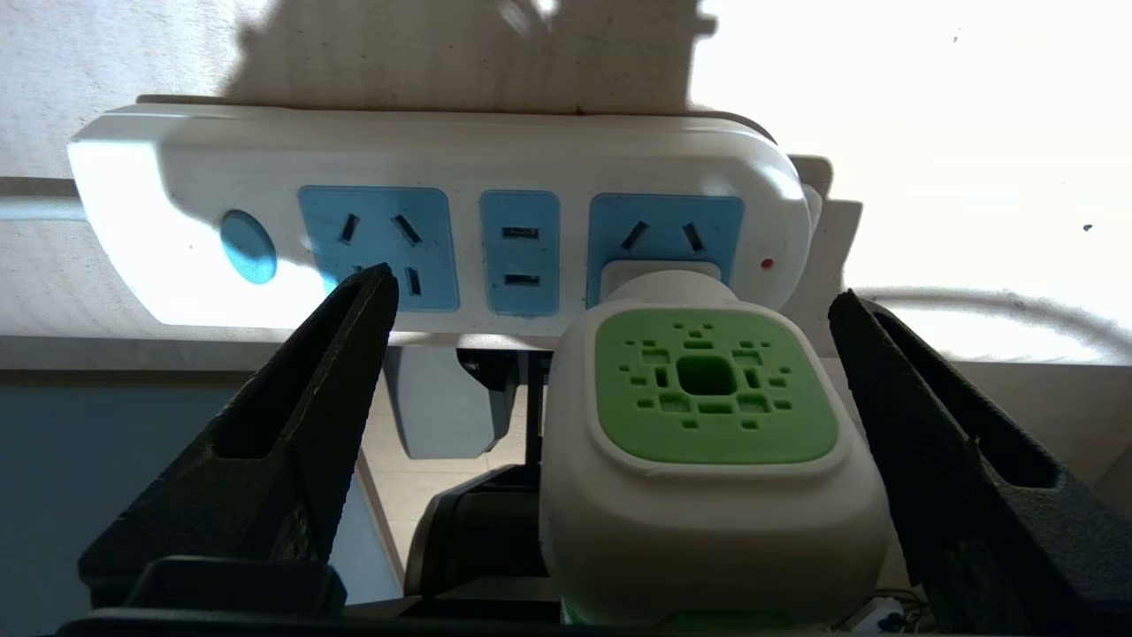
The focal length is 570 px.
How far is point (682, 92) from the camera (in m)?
0.15
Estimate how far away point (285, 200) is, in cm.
14.8
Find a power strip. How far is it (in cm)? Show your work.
Pixel: (249, 200)
Edge pixels: (440, 333), (445, 114)
Span in pixels = √((445 − 440)² + (333 − 114)²) = 219 px
Actual span ≈ 6.1 cm
Distance = focal length × actual span ÷ span in pixels = 570 × 6.1 ÷ 219 = 15.9 cm
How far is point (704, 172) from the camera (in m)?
0.14
